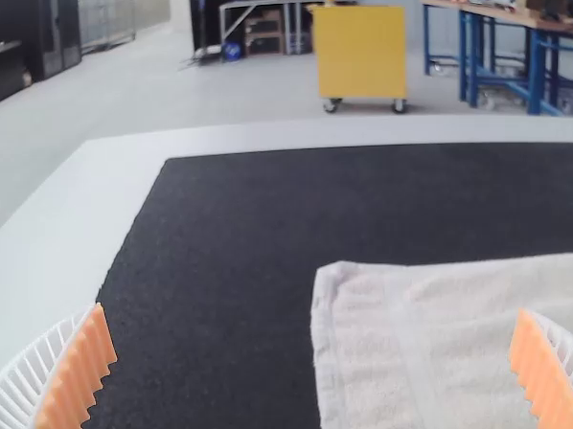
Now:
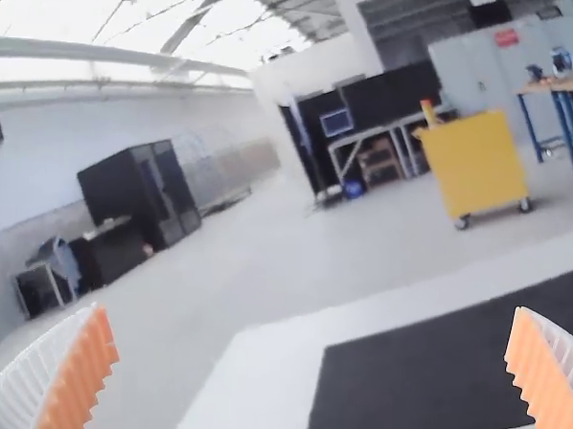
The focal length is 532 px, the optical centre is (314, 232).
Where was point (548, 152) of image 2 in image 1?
[437, 67]
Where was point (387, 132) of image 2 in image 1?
[281, 5]
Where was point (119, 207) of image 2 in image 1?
[12, 32]
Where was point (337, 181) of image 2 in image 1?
[219, 41]
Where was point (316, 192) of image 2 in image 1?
[196, 48]
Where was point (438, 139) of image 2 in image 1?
[331, 17]
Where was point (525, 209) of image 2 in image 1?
[399, 110]
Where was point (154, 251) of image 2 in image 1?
[33, 81]
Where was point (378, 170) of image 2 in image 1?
[262, 39]
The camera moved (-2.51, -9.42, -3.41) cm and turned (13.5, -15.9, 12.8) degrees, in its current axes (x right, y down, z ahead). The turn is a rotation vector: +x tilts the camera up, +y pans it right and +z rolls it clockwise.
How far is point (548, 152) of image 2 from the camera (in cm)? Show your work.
In image 1: (437, 67)
Lens distortion: too large to triangulate
Estimated depth ≈ 474.7 cm
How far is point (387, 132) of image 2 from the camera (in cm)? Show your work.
In image 1: (281, 5)
Lens distortion: too large to triangulate
Estimated depth ≈ 594.5 cm
